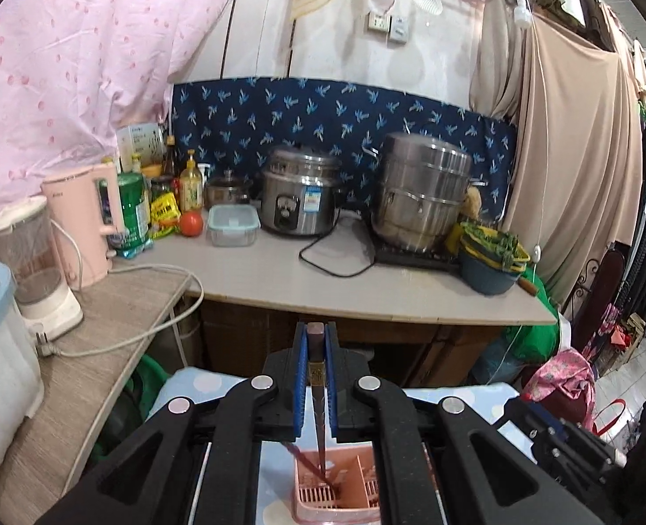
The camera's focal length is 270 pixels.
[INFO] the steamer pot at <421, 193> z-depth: 67.2 cm
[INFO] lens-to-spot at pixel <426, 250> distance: 76.8 cm
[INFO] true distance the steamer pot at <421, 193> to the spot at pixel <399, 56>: 70.8 cm
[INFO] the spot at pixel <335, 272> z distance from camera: 68.7 cm
